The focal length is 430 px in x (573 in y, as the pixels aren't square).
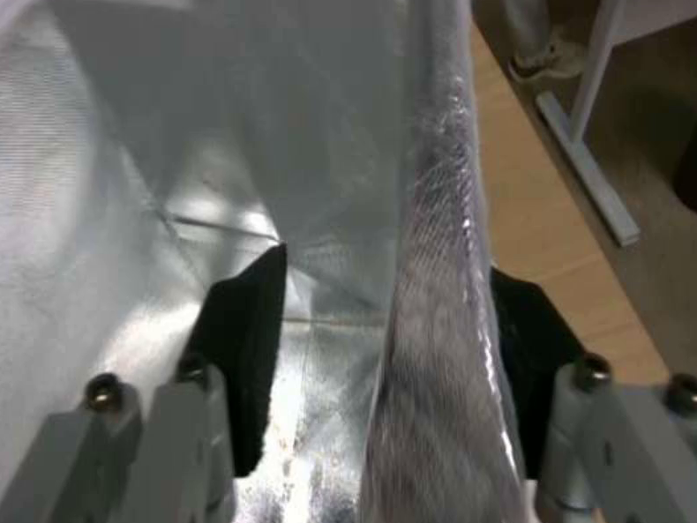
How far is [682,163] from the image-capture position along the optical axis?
4.048 feet

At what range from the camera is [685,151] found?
1.230 m

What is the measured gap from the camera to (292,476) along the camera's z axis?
0.323 meters

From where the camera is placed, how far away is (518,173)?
44.6cm

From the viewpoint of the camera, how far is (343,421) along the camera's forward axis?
0.334 metres

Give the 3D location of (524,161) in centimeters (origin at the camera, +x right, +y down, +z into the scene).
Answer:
(18.2, -7.7, 45.3)

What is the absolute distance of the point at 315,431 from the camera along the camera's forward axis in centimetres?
33.3

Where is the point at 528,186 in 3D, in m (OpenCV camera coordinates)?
(0.180, -0.056, 0.438)

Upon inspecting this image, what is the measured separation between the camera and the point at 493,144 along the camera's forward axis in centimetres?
46.8

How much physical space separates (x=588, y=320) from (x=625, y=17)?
0.971 meters

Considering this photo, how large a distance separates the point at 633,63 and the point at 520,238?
144.2 centimetres

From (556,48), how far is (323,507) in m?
1.617

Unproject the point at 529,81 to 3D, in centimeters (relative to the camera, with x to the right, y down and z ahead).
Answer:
(63.0, -47.0, 152.5)

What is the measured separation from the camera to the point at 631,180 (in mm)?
1286

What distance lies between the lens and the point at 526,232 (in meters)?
0.413

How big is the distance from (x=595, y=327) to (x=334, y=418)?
0.222m
